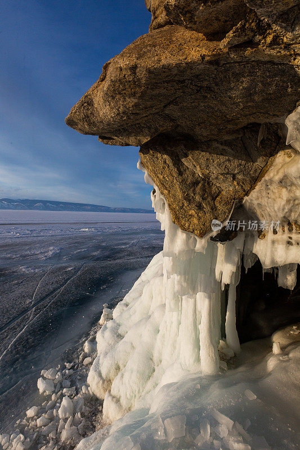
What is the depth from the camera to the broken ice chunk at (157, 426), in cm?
218.8
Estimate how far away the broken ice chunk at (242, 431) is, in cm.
212.1
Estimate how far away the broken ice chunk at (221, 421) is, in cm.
225.4
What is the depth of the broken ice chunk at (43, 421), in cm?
413.7
